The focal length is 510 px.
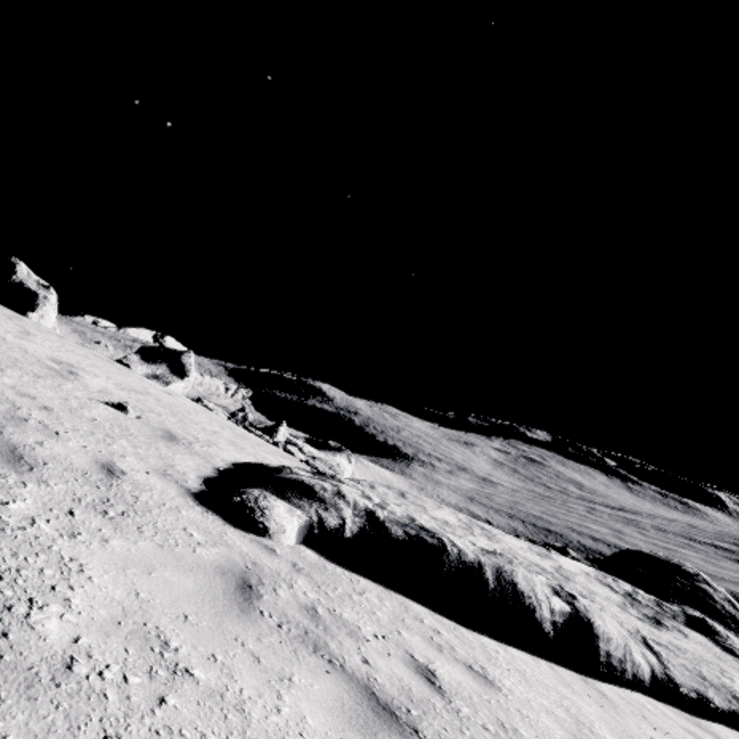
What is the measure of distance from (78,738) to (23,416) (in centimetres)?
514

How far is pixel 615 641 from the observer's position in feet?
27.6

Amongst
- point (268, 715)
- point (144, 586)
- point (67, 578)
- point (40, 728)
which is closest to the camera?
point (40, 728)

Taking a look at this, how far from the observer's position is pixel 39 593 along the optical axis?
3.22 m

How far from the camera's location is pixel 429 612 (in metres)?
6.87

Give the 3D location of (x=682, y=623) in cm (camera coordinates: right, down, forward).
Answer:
(983, 802, 1498)

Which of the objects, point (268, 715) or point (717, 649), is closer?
point (268, 715)

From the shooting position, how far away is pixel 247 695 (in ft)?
10.5

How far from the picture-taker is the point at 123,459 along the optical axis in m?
6.78

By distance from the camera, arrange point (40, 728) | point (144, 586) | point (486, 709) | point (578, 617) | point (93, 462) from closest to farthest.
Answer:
point (40, 728) → point (144, 586) → point (486, 709) → point (93, 462) → point (578, 617)

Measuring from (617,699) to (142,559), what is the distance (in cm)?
721

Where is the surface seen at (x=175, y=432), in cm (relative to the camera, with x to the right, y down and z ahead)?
(-391, 134, 1067)

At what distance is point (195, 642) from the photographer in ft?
11.5

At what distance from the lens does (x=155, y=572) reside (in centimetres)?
419

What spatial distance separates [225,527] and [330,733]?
10.7 ft

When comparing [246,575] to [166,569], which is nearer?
[166,569]

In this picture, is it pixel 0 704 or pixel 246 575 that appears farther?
pixel 246 575

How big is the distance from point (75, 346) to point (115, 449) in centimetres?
1345

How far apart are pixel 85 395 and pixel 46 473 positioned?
4.81 m

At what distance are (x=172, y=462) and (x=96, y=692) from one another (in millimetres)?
5460

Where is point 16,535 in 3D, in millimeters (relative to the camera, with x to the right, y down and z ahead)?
(-2475, 1197, 3728)

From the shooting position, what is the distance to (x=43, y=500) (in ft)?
14.7

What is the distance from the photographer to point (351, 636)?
487cm
